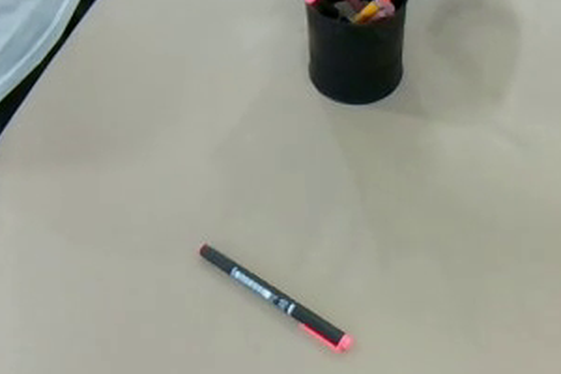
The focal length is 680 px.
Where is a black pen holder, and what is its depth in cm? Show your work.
Position in the image: (354, 66)
Edge pixels: (309, 28), (402, 28)
Size in pixels = 402 - 309 = 93 px
True size: about 7.2 cm
Distance = focal length * true size / size in pixels = 680 * 7.2 / 93 = 52.6 cm
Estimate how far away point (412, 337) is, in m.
0.473
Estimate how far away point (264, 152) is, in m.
0.553
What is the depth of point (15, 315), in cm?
51.9
